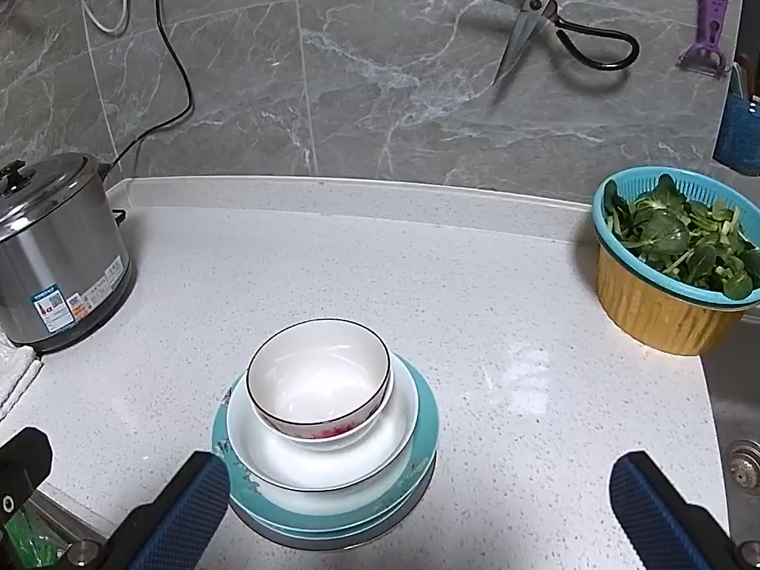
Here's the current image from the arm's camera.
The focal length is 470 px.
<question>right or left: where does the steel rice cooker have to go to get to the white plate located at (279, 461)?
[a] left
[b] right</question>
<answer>b</answer>
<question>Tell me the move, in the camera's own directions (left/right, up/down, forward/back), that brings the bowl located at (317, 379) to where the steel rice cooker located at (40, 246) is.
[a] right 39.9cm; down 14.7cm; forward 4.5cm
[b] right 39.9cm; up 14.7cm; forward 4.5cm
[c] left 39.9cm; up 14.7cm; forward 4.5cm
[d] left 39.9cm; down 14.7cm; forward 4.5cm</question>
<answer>c</answer>
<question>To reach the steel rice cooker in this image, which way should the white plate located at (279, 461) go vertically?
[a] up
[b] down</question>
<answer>a</answer>
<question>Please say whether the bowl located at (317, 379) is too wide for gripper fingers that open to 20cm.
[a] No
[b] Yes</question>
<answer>a</answer>
